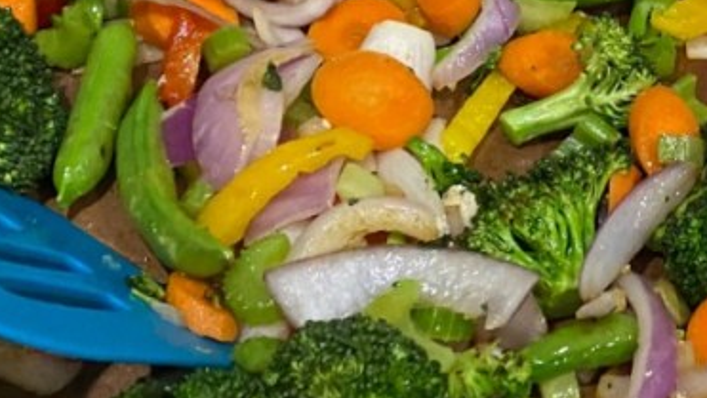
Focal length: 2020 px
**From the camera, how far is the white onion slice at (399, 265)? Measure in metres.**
0.425

